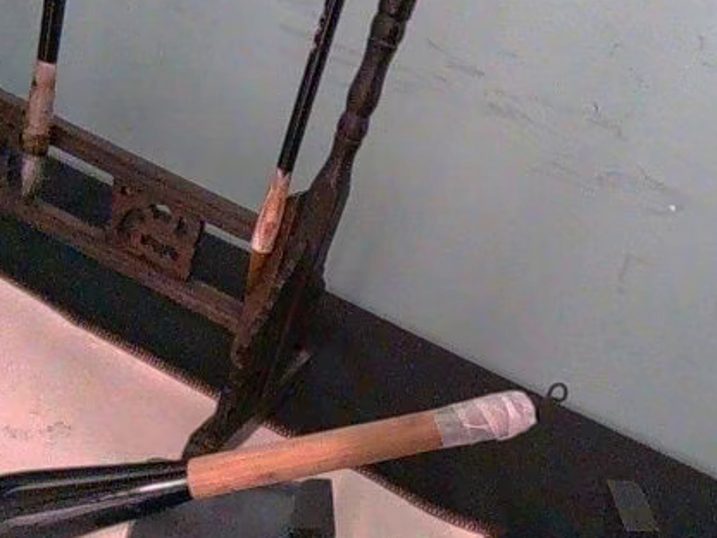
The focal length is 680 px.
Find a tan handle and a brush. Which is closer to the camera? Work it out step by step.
Tan handle: at (498, 416), depth ≈ 22.8 cm
Brush: at (0, 518), depth ≈ 20.7 cm
Compare the depths: 20.7 < 22.8
Answer: brush
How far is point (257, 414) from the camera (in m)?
0.334
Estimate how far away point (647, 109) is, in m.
0.397
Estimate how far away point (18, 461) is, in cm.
27.8
